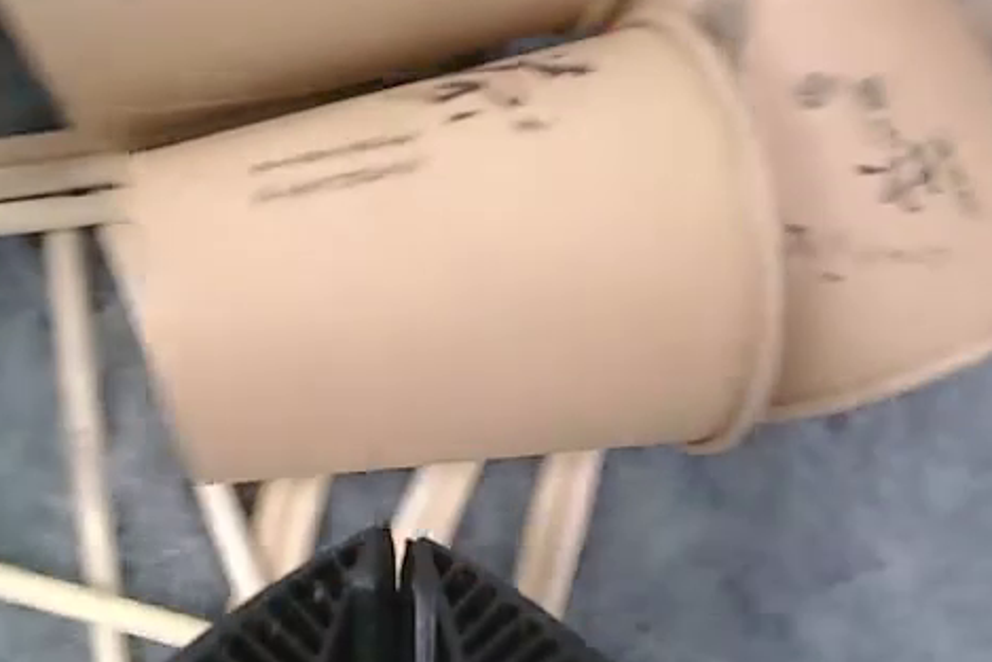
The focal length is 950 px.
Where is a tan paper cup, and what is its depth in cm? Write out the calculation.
Location: (515, 256)
Endpoints: (154, 369), (773, 211)
Size in the image = sqrt((773 - 154)**2 + (369 - 211)**2) = 639 px
True size ~ 8.8 cm
Distance = focal length * true size / size in the image = 950 * 8.8 / 639 = 13.1 cm
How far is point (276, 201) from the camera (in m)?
0.130
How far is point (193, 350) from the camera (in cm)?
12.9
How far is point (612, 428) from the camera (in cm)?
14.7
